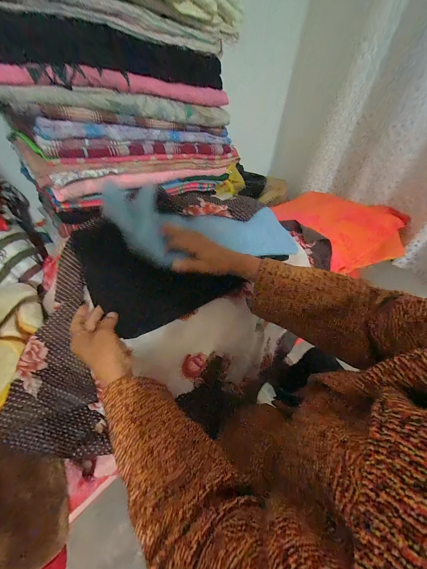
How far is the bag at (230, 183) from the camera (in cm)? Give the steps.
Endpoints: (236, 164), (215, 196)
True size ≈ 17.3 cm
Size in pixels = √((236 − 215)² + (196 − 164)²) = 38 px
Focal length ≈ 220 px
Distance = focal length × true size / size in pixels = 220 × 17.3 / 38 = 100.2 cm
